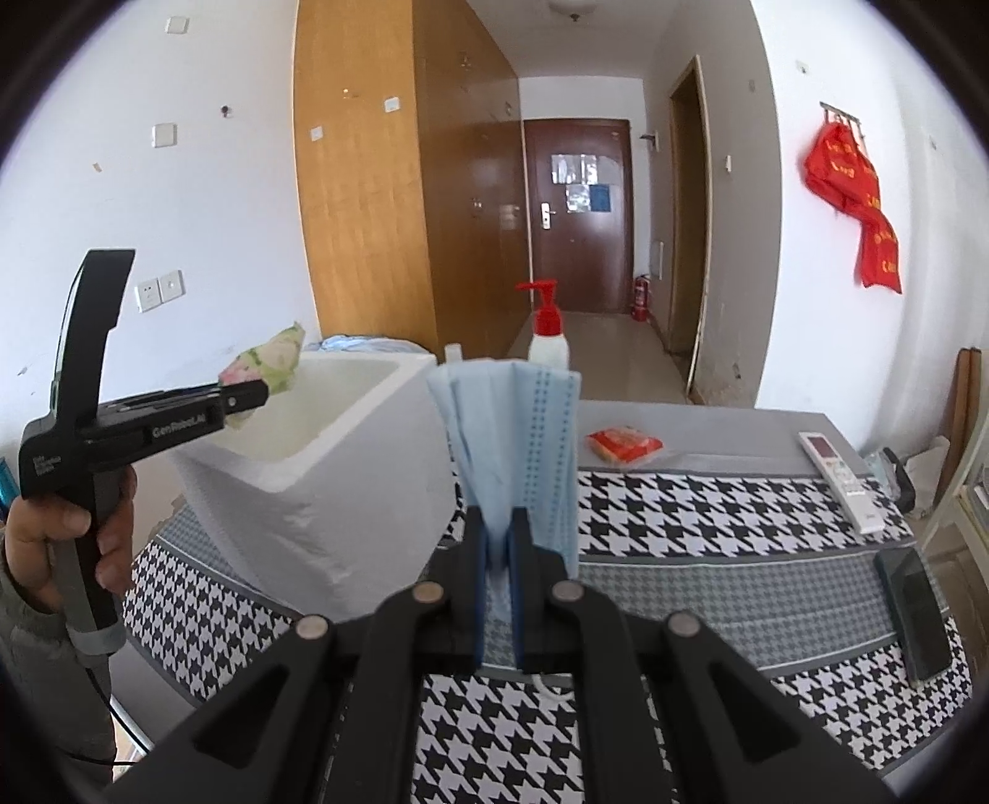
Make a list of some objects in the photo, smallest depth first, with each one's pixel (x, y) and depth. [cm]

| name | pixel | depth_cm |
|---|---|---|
| white foam box | [332, 498] | 18.9 |
| white pump bottle | [549, 347] | 35.3 |
| red snack packet | [625, 446] | 40.3 |
| wooden wardrobe | [407, 127] | 105.8 |
| brown door | [689, 152] | 182.6 |
| brown door | [579, 171] | 300.1 |
| red fire extinguisher | [640, 310] | 336.5 |

